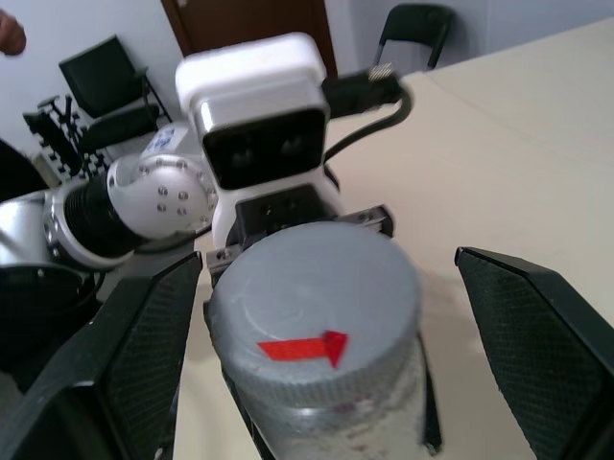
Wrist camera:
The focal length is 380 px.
**If I'm looking through this camera, how far away is the spot at pixel column 269, row 83?
A: 0.117 m
B: 0.184 m
C: 0.074 m**
A

**What's the z-distance of the spot at pixel column 247, row 158 from the camera?
A: 0.056 m
B: 0.085 m
C: 0.197 m
D: 0.129 m**
D

**Depth to the spot at pixel column 49, row 225, please.
A: 0.245 m
B: 0.130 m**
A

